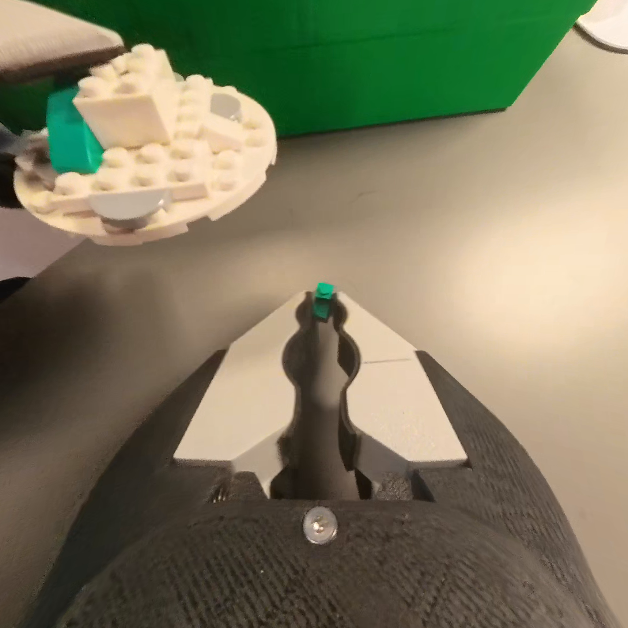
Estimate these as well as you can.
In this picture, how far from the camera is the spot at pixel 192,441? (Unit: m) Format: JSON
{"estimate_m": 0.068}
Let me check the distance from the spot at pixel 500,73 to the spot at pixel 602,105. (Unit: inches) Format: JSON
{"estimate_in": 3.6}
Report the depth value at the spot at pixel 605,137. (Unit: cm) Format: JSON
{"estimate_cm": 18.2}
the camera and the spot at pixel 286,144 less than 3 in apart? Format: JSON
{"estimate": false}
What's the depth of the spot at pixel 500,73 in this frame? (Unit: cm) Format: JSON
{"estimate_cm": 16.2}
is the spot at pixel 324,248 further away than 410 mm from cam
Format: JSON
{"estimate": false}
